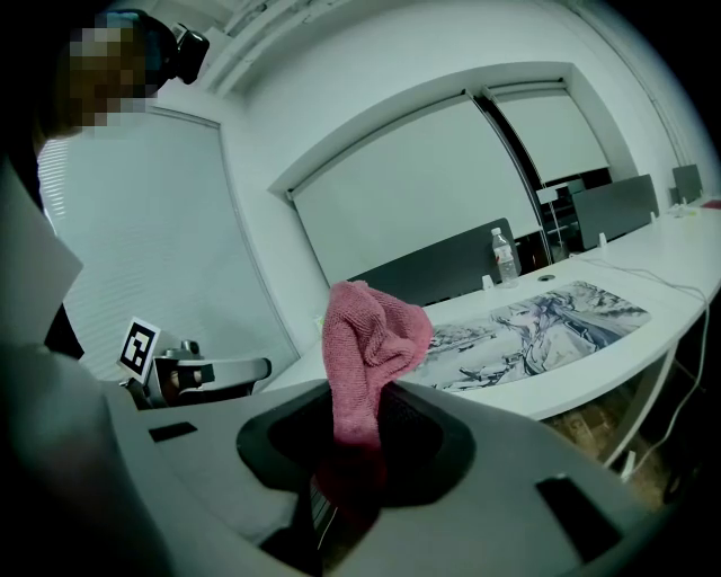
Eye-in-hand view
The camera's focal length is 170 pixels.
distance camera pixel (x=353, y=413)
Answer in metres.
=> 0.085 metres
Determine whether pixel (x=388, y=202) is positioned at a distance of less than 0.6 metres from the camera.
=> no
